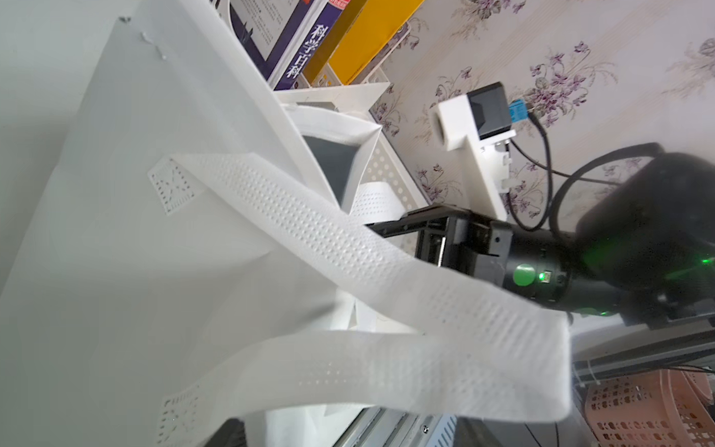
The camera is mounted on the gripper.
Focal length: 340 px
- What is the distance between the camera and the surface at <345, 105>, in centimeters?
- 63.2 centimeters
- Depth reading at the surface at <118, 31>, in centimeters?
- 13.8 centimeters
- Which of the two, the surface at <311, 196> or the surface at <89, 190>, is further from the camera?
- The surface at <89, 190>
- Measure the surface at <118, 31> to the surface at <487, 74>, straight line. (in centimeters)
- 73.8 centimeters
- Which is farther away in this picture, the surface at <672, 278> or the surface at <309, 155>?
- The surface at <672, 278>
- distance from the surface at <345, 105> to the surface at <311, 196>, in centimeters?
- 53.3 centimeters
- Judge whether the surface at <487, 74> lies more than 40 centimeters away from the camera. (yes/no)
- Yes
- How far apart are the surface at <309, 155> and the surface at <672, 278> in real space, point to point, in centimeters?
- 20.0 centimeters
